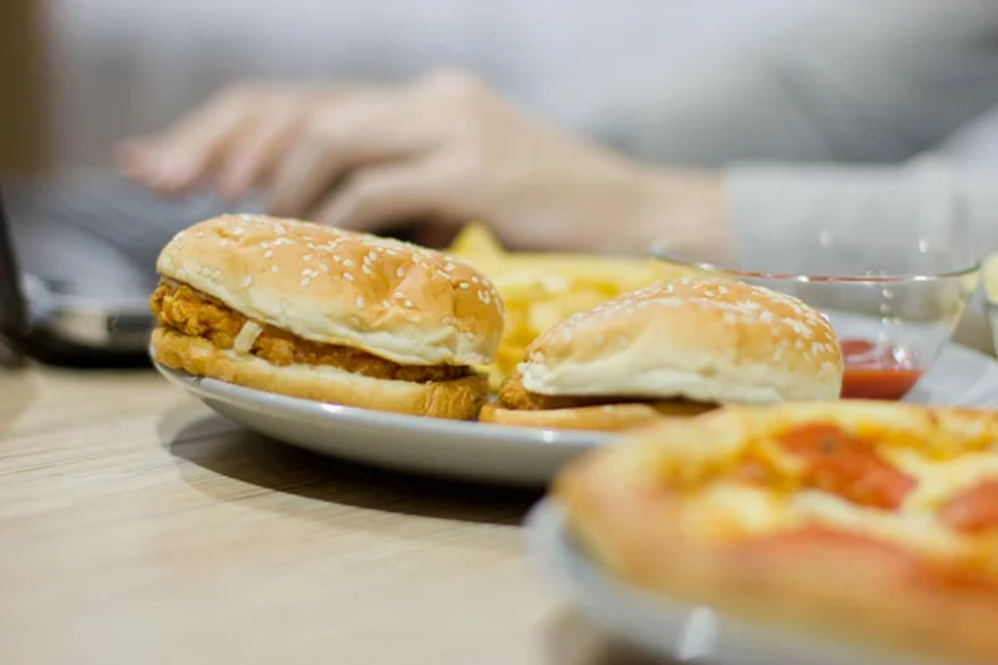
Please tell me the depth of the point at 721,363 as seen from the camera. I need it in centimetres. Estimated at 48.1 cm.
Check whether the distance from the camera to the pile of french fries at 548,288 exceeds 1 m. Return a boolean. false
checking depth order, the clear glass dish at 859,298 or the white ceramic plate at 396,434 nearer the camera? The white ceramic plate is closer.
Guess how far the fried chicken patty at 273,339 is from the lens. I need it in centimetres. Close to 52.9 cm.
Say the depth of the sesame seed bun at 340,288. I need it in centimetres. The sesame seed bun at 340,288 sits about 52.1 cm away.
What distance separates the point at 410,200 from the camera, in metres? Depth: 0.831 m.
